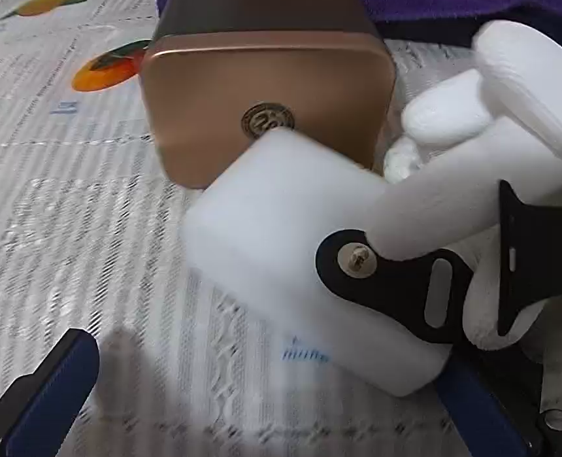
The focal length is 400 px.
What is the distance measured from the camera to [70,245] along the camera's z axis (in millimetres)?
138

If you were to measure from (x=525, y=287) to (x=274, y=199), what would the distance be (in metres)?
0.070

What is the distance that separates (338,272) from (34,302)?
106 mm

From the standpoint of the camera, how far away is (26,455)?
0.204 ft

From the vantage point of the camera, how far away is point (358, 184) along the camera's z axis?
0.373 feet

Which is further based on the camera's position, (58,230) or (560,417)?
(58,230)

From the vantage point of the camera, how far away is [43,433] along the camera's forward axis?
71 millimetres

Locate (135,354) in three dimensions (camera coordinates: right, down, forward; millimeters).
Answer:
(-45, 39, 116)

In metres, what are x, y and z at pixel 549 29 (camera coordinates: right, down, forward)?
(0.187, -0.135, 0.206)

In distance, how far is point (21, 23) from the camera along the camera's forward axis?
9.86 inches

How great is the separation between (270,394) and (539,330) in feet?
0.318

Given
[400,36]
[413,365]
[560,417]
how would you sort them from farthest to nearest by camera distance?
[400,36], [413,365], [560,417]

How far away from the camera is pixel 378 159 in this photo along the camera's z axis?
167 mm

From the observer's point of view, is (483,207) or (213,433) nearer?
(483,207)

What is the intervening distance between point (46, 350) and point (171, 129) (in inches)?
3.42

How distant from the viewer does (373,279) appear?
3.83 inches

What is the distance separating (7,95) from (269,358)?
21.7cm

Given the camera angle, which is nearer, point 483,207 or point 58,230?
point 483,207

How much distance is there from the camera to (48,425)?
0.242 feet

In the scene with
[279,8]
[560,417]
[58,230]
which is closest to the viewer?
[560,417]

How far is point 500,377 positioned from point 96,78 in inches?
9.07

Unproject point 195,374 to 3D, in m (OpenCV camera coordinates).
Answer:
(-0.025, 0.044, 0.113)

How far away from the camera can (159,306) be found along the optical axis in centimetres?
12.6
